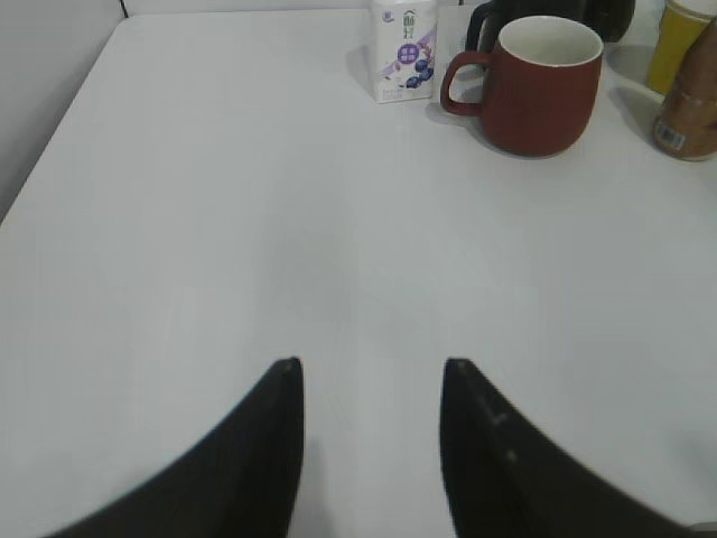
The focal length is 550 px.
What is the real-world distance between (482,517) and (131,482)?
25.5cm

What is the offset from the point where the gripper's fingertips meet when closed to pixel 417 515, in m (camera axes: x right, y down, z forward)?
(0.026, 0.095, 0.153)

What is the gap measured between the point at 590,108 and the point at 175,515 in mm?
447

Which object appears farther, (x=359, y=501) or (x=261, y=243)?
(x=261, y=243)

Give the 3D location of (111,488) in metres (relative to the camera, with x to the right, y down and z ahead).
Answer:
(-0.127, 0.122, 0.285)

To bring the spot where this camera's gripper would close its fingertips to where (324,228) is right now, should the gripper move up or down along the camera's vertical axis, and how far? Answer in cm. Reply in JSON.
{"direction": "up", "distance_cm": 5.2}

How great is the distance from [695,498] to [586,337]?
0.098 meters

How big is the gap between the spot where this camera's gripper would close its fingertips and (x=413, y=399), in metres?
0.203

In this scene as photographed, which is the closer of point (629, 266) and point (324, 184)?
point (629, 266)

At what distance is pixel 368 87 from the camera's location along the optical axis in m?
0.534

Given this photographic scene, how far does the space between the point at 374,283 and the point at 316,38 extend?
347 millimetres

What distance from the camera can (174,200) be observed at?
0.432 metres

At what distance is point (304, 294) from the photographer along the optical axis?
1.203ft

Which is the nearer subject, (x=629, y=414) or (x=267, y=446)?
(x=267, y=446)

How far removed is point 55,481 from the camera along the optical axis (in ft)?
0.946

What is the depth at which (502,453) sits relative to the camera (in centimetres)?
8.1

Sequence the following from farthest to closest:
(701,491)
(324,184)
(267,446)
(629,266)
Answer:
1. (324,184)
2. (629,266)
3. (701,491)
4. (267,446)

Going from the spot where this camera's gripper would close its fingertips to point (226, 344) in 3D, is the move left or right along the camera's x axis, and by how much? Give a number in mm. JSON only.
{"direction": "left", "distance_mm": 84}

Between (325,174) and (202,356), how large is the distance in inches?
7.21

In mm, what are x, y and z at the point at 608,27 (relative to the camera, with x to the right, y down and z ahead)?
(254, -226, 564)

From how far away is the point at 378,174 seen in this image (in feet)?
1.470

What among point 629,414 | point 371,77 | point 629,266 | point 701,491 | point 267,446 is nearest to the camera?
point 267,446

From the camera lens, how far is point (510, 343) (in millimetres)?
338

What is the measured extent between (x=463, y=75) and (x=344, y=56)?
125 millimetres

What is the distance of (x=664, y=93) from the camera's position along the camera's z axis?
50.9 centimetres

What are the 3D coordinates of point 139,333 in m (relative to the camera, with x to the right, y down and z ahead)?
(-0.138, 0.052, 0.348)

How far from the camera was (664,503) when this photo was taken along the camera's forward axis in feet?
0.900
